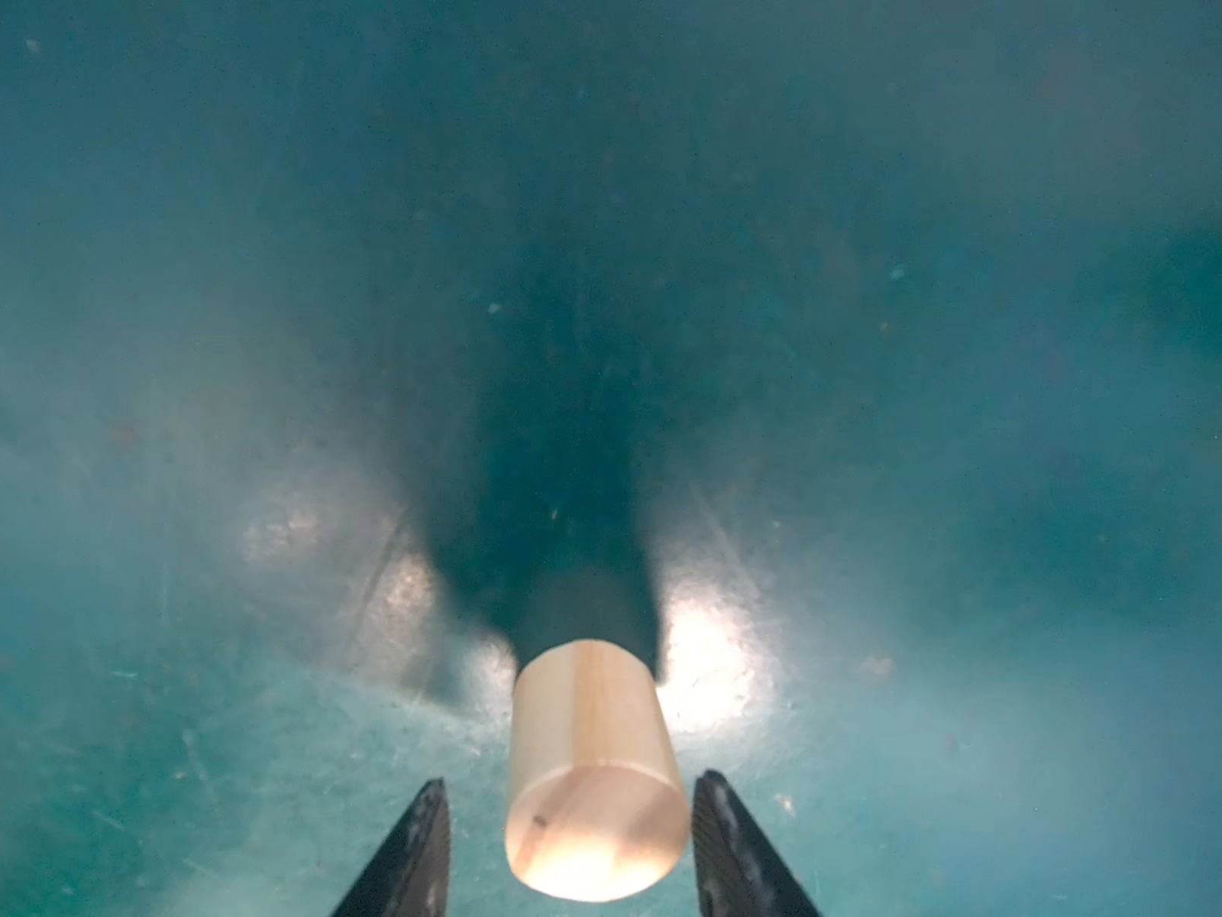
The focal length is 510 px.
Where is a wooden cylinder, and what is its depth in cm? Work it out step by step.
Pixel: (596, 794)
Edges: (510, 765), (679, 776)
Apparent size = √((679 − 510)² + (776 − 765)²) = 169 px
Real size ≈ 2.8 cm
Depth = focal length × real size ÷ apparent size = 510 × 2.8 ÷ 169 = 8.4 cm
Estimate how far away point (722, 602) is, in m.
0.103
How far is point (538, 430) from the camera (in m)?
0.089
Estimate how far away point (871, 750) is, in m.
0.119
